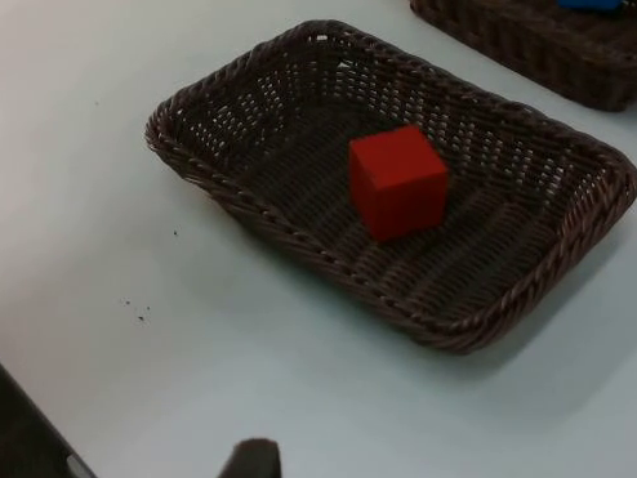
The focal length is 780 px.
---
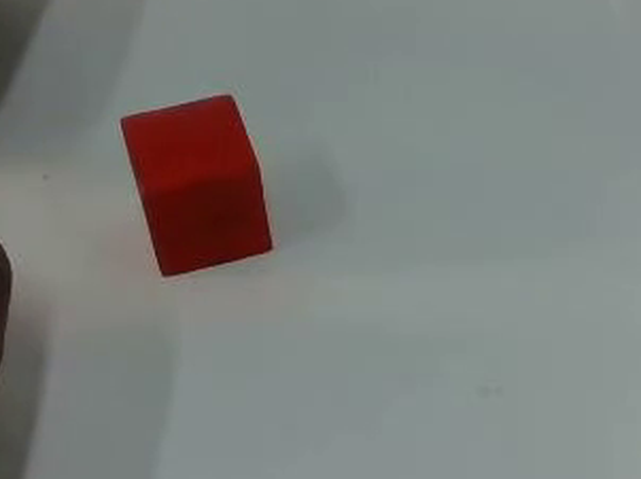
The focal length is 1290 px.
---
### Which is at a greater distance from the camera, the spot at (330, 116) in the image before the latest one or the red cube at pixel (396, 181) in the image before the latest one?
The spot at (330, 116) in the image before the latest one.

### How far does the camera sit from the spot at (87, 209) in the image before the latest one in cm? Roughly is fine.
58 cm.

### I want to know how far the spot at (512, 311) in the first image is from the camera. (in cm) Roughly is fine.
42 cm.

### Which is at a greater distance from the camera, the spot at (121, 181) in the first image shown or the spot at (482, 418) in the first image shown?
The spot at (121, 181) in the first image shown.

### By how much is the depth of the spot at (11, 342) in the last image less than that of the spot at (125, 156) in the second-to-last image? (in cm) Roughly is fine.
9 cm.

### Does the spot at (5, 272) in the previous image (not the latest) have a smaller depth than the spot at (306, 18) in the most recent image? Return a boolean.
True

